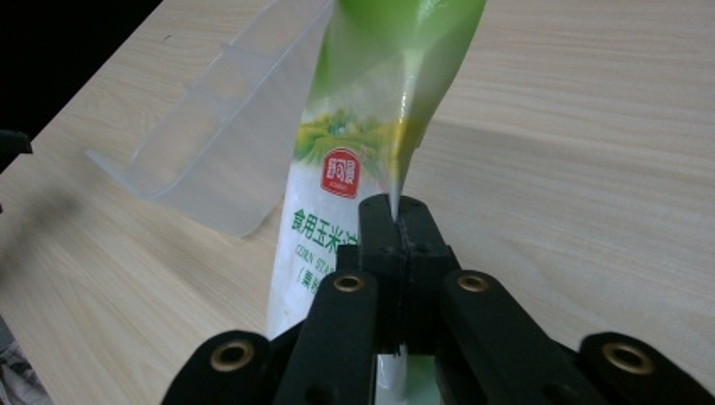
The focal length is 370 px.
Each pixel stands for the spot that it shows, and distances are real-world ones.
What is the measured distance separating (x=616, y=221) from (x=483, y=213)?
0.07 metres

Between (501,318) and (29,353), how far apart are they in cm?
42.9

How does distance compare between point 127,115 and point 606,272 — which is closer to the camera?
point 606,272

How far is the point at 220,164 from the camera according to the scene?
23.2 cm

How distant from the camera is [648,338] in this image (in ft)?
0.58

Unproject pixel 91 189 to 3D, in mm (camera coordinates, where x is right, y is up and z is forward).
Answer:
(-304, 14, 417)

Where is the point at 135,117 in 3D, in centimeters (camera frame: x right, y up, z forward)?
(-27.8, 10.7, 45.8)

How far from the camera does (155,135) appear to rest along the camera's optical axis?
327mm

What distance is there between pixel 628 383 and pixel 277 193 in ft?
0.86

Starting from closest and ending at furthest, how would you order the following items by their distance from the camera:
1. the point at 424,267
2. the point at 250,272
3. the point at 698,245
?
the point at 424,267
the point at 698,245
the point at 250,272

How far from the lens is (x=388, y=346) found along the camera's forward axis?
8.3cm

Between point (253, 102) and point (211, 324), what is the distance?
0.537 feet

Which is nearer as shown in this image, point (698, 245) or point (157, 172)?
point (698, 245)

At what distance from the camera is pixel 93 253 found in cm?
36.1

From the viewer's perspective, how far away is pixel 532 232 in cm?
21.8

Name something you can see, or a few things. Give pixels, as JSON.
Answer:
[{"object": "film", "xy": [397, 189]}]

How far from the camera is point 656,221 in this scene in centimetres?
19.7

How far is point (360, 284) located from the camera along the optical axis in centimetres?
7.2
